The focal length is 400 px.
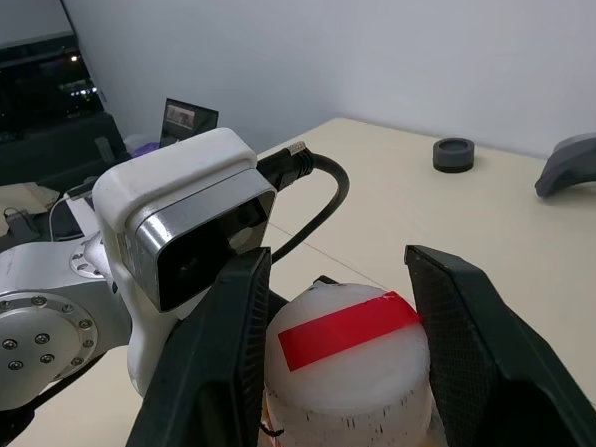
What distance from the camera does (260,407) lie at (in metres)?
0.07

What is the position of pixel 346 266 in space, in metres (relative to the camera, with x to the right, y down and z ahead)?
(0.058, 0.052, 0.474)

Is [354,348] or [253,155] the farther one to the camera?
[253,155]

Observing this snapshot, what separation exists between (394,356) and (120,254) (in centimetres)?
8.4

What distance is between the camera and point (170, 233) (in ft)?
0.34

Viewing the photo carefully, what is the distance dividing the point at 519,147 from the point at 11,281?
677 millimetres

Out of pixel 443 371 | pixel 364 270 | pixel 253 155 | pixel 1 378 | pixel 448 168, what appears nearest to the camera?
pixel 443 371

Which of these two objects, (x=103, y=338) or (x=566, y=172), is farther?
(x=566, y=172)

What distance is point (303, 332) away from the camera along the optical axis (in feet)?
0.31

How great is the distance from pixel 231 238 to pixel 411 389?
6.8 centimetres

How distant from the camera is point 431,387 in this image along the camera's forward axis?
0.292ft

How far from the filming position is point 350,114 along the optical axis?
0.86 meters

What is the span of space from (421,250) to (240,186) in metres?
0.05

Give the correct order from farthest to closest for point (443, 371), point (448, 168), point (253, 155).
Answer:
point (448, 168), point (253, 155), point (443, 371)

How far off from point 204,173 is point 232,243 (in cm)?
2.5

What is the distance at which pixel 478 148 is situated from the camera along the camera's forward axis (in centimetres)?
66.4

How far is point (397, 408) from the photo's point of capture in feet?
0.27

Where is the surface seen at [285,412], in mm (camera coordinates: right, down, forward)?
(-3, 42, 88)

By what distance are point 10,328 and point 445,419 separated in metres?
0.18

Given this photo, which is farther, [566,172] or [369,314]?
[566,172]

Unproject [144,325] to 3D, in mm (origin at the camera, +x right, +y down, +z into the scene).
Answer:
(-55, 37, 141)

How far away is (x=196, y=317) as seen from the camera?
70 millimetres

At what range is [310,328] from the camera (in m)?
0.09
